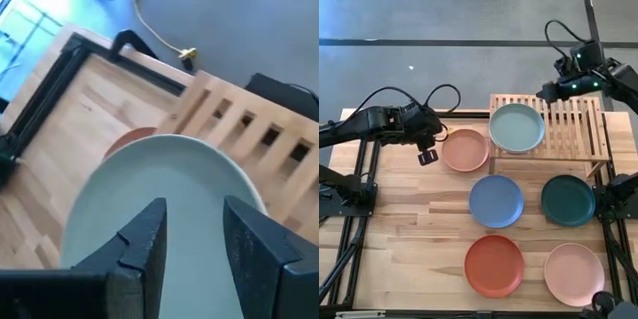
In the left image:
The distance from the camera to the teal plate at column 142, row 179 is 0.265 meters.
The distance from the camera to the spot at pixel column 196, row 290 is 0.216 meters.
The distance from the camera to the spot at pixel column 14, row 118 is 0.764 meters.
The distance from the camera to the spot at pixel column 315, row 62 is 1.287 meters.
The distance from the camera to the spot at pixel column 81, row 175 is 0.579 meters.
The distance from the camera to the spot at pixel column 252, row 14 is 1.554 meters.
